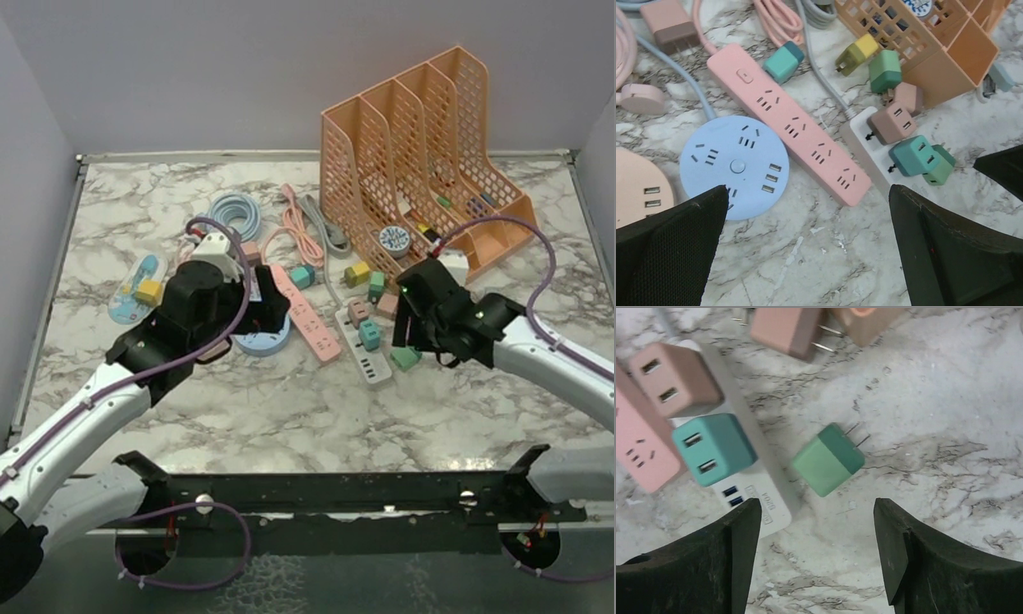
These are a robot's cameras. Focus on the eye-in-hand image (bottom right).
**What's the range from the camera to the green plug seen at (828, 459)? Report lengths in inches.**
8.5

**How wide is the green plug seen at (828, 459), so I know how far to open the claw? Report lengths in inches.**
1.8

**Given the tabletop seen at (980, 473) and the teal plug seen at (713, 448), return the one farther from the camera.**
tabletop

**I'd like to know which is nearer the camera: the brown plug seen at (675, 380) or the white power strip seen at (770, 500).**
brown plug

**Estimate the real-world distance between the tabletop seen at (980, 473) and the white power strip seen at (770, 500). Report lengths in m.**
0.171

